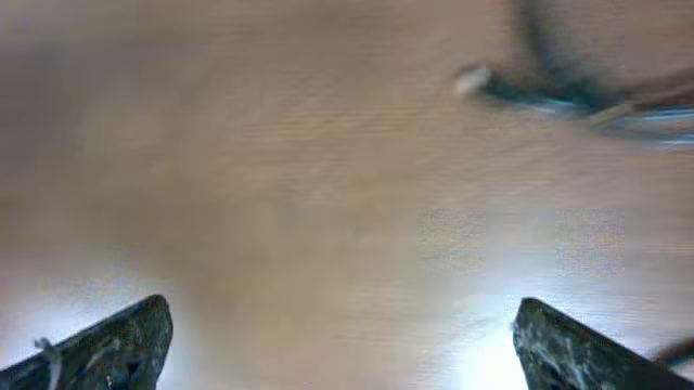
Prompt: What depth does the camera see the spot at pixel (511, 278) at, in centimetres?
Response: It's 19.8 cm away.

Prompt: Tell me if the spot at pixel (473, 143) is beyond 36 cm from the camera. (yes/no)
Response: no

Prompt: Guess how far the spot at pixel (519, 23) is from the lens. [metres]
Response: I'd estimate 0.180 m.

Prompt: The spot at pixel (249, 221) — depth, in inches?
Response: Estimated at 8.8 in.

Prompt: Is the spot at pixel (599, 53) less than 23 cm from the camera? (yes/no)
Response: yes

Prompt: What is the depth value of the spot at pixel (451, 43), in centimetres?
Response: Roughly 18.7 cm.

